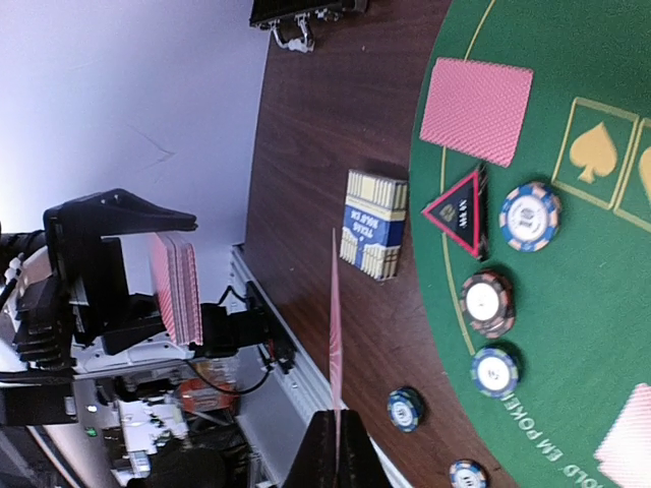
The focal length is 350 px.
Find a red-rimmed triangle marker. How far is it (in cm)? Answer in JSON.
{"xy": [458, 212], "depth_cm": 23.8}
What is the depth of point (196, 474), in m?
2.120
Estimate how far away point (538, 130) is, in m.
0.185
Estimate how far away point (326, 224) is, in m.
0.414
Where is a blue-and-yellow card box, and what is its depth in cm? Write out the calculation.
Location: (376, 198)
Edges: (368, 273), (379, 176)
Apparent size = sqrt((379 - 368)**2 + (273 - 176)**2) = 98 px
Real size ~ 9.0 cm
Distance = focal length * real size / apparent size = 350 * 9.0 / 98 = 32.1 cm
